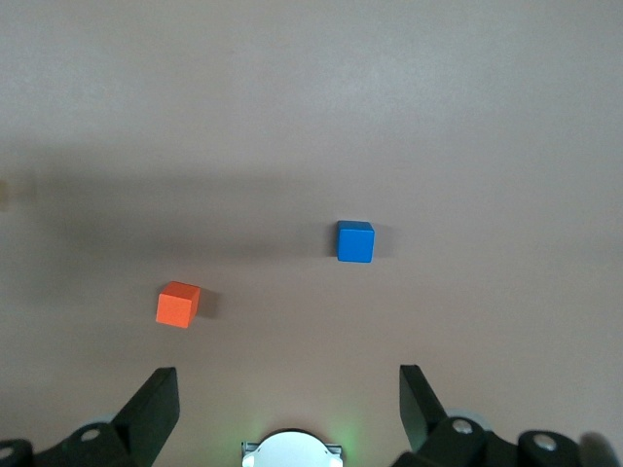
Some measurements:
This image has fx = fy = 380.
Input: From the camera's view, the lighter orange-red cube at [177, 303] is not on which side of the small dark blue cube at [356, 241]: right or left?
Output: right
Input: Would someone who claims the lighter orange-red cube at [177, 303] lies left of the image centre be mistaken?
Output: no
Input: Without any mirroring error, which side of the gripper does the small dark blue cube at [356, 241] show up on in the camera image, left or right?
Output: right
